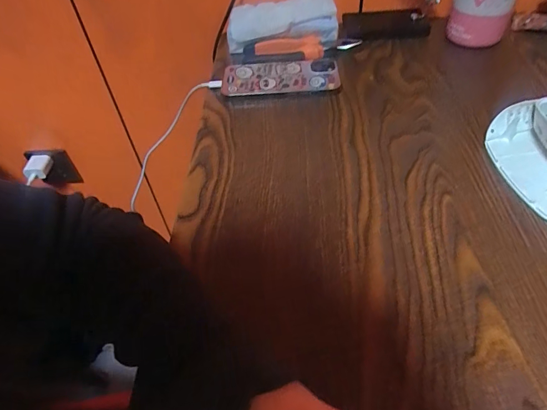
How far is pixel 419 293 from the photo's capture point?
278mm

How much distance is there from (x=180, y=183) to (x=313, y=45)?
1.427ft

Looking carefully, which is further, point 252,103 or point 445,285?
point 252,103

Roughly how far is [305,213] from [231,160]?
0.321 feet

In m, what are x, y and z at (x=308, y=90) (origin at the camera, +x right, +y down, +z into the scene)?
(0.040, -0.129, 0.435)

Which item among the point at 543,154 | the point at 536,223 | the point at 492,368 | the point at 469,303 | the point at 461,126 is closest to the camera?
the point at 492,368

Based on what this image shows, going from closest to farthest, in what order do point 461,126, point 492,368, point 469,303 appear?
1. point 492,368
2. point 469,303
3. point 461,126

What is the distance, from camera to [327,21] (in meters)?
0.462

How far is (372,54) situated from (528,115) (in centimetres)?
19.4

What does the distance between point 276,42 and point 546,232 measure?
35.1cm

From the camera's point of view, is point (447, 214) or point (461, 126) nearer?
point (447, 214)

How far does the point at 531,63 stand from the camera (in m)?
0.453

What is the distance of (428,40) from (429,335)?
1.262 feet

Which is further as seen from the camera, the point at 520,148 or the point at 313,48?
the point at 313,48

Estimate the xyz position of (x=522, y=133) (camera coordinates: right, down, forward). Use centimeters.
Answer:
(23.6, -6.7, 36.7)

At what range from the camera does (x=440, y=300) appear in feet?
0.896

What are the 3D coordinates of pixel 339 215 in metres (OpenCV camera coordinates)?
(0.056, 0.009, 0.327)

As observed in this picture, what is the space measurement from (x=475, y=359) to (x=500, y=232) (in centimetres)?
10.9

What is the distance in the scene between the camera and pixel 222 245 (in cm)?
31.8

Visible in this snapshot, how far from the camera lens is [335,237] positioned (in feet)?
1.024

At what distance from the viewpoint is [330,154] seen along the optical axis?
0.372 metres

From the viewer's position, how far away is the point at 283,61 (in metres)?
0.458

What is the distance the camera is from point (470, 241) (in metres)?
0.302
